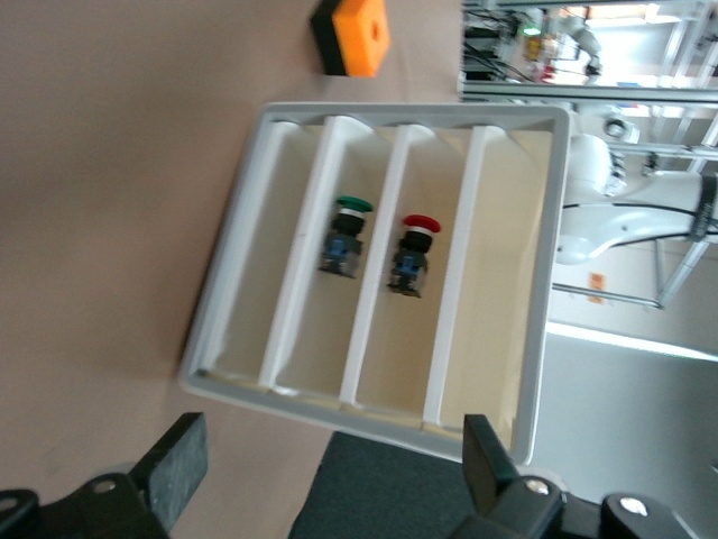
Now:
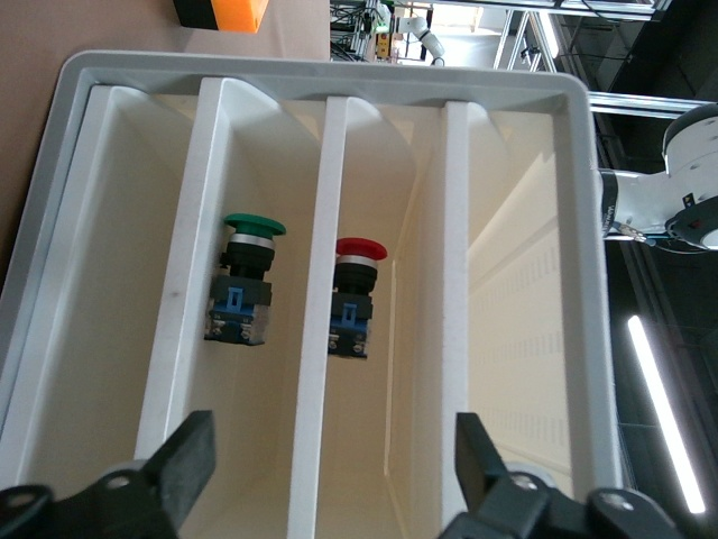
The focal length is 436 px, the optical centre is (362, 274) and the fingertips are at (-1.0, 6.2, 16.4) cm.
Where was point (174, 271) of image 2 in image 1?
[303, 225]
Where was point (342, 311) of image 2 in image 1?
[403, 261]
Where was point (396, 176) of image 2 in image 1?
[455, 174]
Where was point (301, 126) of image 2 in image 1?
[387, 141]
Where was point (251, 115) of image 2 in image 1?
[356, 136]
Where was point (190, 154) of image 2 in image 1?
[317, 160]
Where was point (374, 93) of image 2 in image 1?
[428, 122]
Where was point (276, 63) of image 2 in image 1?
[371, 105]
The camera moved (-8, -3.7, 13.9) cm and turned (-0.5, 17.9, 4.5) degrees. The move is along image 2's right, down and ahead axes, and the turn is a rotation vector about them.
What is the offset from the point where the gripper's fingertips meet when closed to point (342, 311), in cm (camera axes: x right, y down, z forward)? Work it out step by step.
Same point in image 1: (403, 261)
Lens distortion: small
With the camera's turn undone = (403, 261) rotated by (0.5, -17.9, -4.5) degrees = (264, 259)
Disparity in x = 264 - 342 = -78 px
Pixels from centre = 264 - 362 = -98 px
Depth = (focal length * move right - pixels from centre * move ahead) / disparity = (436 * (-8) - (-98) * 13.9) / (-78) = (-3488 - (-1362.2)) / (-78) = -2125.8 / (-78) = 27.3 cm
Right of the camera = (x - centre x) * depth / focal length = (342 - 362) * 27.3 / 436 = -1.3 cm
Down from the camera = (y - centre y) * depth / focal length = (311 - 274) * 27.3 / 436 = 2.3 cm
From the fingertips = (right, down, depth) - fingertips = (-1.3, 2.3, 27.3) - (-1.0, 6.2, 16.4) = (-0.3, -3.9, 10.9) cm
Between the fingers? no
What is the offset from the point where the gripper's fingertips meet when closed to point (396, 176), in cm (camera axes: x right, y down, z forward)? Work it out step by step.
Same point in image 1: (455, 174)
Lens distortion: small
With the camera's turn undone = (455, 174) rotated by (0.5, -17.9, -4.5) degrees = (309, 170)
Disparity in x = 309 - 396 = -87 px
Pixels from centre = 309 - 362 = -53 px
Depth = (focal length * move right - pixels from centre * move ahead) / disparity = (436 * (-8) - (-53) * 13.9) / (-87) = (-3488 - (-736.7)) / (-87) = -2751.3 / (-87) = 31.6 cm
Right of the camera = (x - centre x) * depth / focal length = (396 - 362) * 31.6 / 436 = 2.5 cm
Down from the camera = (y - centre y) * depth / focal length = (176 - 274) * 31.6 / 436 = -7.1 cm
From the fingertips = (right, down, depth) - fingertips = (2.5, -7.1, 31.6) - (-1.0, 6.2, 16.4) = (3.5, -13.3, 15.2) cm
Between the fingers? no
